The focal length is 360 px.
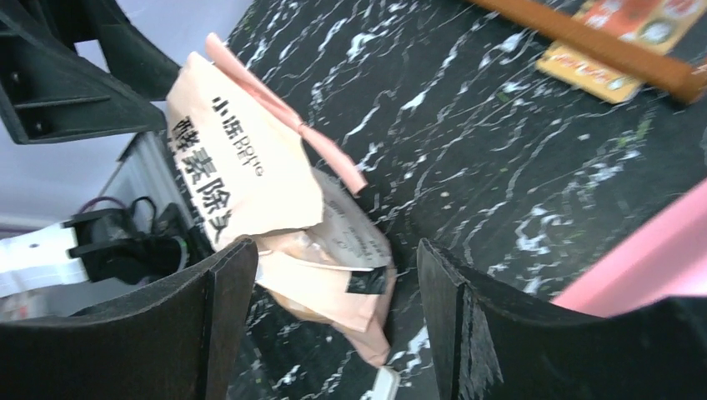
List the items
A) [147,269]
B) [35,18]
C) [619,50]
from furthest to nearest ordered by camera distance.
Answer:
[147,269], [619,50], [35,18]

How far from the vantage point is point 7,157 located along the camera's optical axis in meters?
0.600

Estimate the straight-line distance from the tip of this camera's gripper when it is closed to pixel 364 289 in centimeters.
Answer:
8.6

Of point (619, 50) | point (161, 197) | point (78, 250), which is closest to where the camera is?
point (619, 50)

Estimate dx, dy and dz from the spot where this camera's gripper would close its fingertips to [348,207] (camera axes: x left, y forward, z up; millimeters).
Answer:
(-3, 194, 14)

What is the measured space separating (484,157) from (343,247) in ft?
0.559

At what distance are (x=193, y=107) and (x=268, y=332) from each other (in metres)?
0.284

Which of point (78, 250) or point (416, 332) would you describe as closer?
point (416, 332)

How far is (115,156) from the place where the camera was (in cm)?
70.8

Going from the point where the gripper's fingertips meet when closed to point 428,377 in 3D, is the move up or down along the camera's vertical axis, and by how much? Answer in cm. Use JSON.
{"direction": "down", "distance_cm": 14.4}

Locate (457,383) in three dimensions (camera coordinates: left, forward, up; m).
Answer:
(-0.028, 0.097, -0.048)

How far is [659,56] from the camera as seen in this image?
0.272 m

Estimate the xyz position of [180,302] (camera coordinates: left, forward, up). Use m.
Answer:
(0.041, 0.085, -0.023)

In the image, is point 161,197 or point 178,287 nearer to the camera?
point 178,287

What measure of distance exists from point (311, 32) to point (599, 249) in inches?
17.40

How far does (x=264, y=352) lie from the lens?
43.8 cm

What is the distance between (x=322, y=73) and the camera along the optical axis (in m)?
0.485

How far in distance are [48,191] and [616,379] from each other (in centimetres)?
88.1

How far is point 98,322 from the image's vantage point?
6.2 cm

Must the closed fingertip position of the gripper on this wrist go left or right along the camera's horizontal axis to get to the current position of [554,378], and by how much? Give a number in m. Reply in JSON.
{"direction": "right", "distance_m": 0.039}

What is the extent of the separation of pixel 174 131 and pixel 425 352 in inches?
11.51

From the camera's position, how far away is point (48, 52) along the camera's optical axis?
0.676 ft

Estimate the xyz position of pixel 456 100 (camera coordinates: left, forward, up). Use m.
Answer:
(-0.107, 0.375, 0.108)

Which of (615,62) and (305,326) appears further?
(305,326)

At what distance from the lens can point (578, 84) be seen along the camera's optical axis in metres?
0.308

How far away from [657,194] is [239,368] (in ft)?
1.547

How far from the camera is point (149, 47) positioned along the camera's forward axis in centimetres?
28.9
